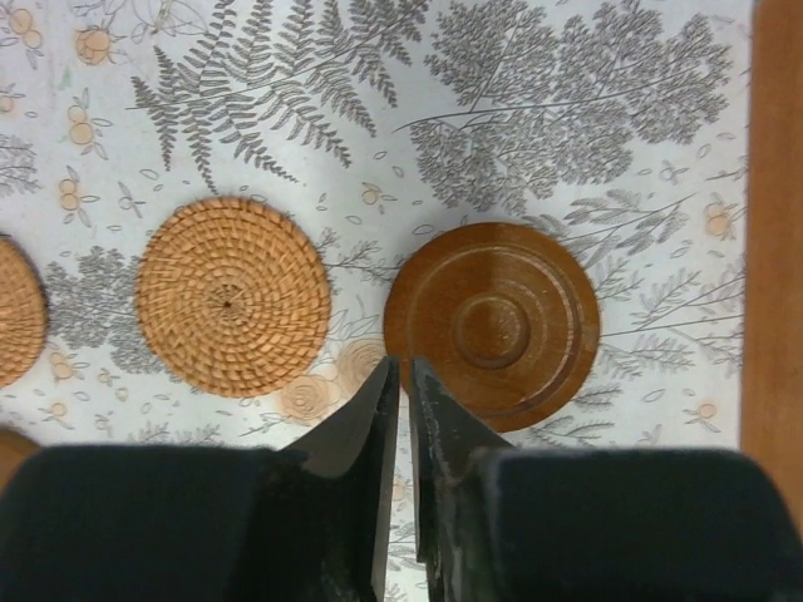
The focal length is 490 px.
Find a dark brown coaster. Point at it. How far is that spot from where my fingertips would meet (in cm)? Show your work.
Where the fingertips would meet: at (403, 368), depth ≈ 14.9 cm
Dark brown coaster: at (494, 301), depth ≈ 24.9 cm
Forward = object depth - fingertip depth = 24.9 - 14.9 = 10.0 cm
Right of the fingertips ≈ 4.6 cm
Down from the fingertips ≈ -2.1 cm
Straight-line distance = √(forward² + right² + down²) = √(10.0² + 4.6² + (-2.1)²) = 11.2 cm
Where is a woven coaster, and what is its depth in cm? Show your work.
Position in the image: (232, 285)
Edge pixels: (141, 267), (327, 328)
Span in pixels = √((327 - 141)² + (328 - 267)²) = 196 px
Real span ≈ 10.5 cm
Distance = focal length × real span / span in pixels = 490 × 10.5 / 196 = 26.2 cm
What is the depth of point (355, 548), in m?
0.061
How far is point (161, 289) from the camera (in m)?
0.261
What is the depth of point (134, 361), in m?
0.274
